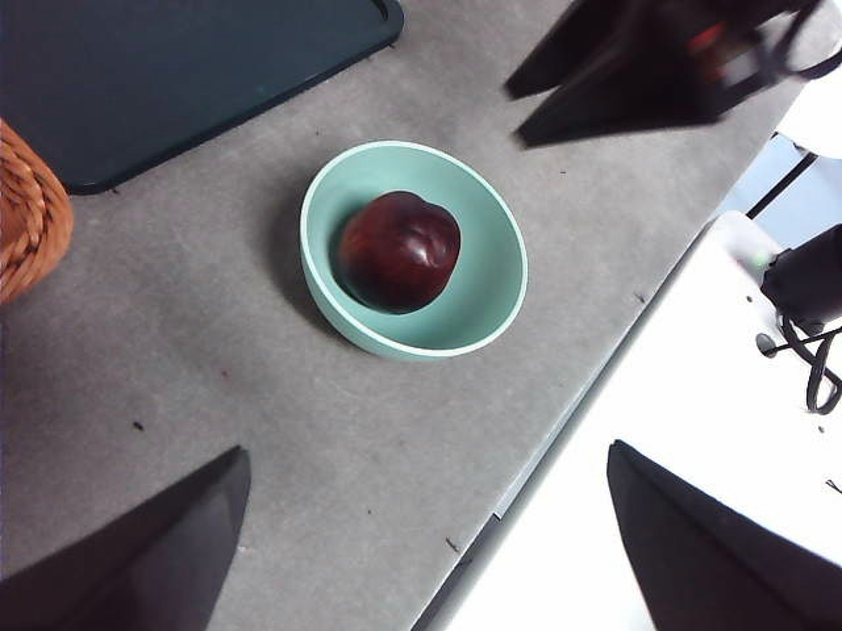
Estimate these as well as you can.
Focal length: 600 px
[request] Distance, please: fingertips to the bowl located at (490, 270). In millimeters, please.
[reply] About 221 mm.
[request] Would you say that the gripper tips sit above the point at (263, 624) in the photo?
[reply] Yes.
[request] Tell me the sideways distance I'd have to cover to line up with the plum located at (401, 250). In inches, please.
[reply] Left: 0.6 in.
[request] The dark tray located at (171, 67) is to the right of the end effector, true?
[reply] No.
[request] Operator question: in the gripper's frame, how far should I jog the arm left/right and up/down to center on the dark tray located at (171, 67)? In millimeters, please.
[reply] Left: 147 mm / up: 84 mm.
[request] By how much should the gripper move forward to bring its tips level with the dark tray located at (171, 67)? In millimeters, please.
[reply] About 261 mm.
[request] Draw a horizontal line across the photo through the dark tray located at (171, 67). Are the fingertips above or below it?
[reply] Below.
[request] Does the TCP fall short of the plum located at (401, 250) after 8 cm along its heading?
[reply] Yes.
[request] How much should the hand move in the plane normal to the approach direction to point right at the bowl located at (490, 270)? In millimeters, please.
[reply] Right: 32 mm / down: 22 mm.
